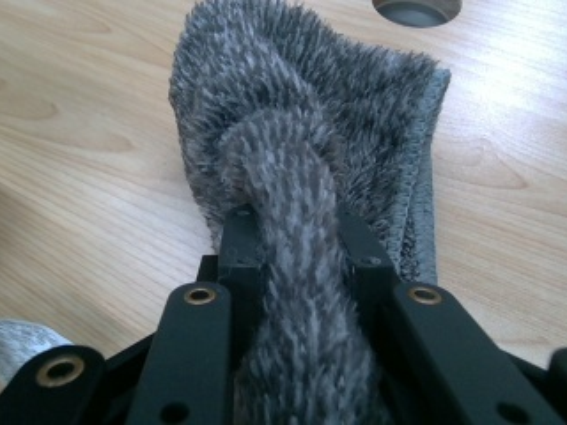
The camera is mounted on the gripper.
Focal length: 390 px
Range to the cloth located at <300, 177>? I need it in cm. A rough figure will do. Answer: About 9 cm.
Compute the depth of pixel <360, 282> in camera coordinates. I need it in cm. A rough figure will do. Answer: 8 cm or so.
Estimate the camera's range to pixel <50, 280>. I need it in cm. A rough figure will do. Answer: Approximately 15 cm.
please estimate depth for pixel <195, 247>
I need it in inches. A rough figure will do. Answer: Looks like 6 in.
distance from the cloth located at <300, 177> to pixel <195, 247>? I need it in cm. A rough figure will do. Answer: Close to 8 cm.
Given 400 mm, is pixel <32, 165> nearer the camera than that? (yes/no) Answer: Yes
